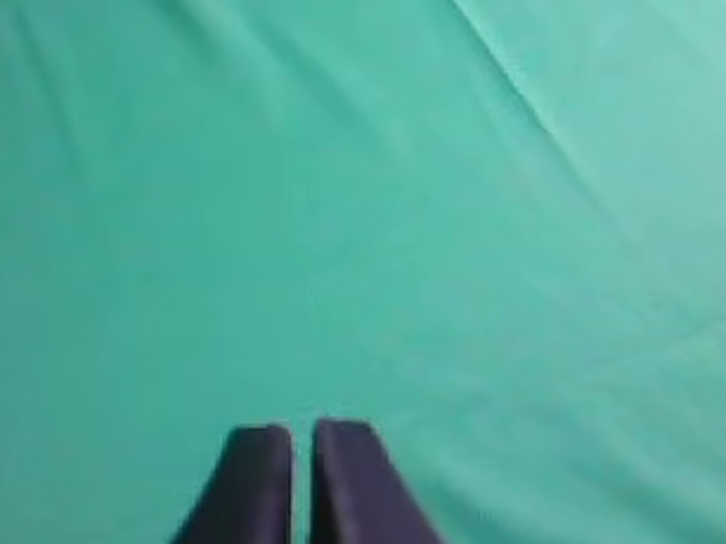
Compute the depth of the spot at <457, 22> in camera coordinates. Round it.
62 centimeters
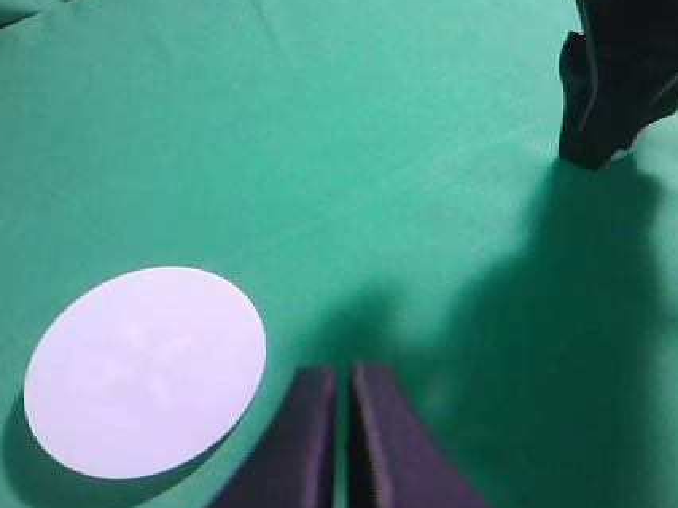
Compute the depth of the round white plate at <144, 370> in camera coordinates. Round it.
39 centimeters
